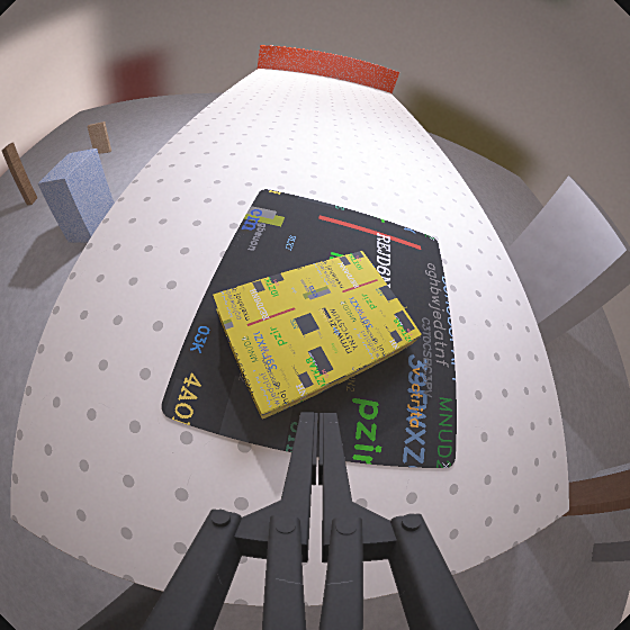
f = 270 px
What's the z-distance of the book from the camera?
It's 27.3 centimetres away.

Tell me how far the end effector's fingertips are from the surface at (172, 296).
About 26.7 centimetres straight-line.

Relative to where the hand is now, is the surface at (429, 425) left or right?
Should be right.

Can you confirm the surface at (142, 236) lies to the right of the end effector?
no

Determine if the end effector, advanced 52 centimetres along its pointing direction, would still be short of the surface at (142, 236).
no

